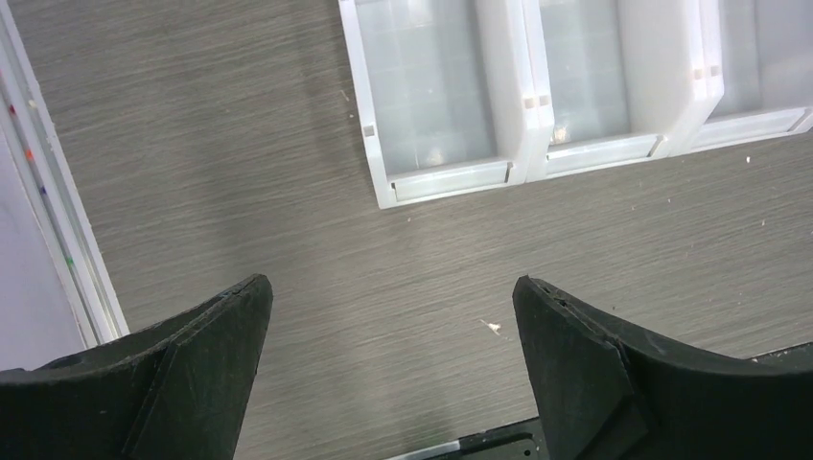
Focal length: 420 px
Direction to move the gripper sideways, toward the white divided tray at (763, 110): right.
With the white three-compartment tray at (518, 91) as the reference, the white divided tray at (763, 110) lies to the right in the picture.
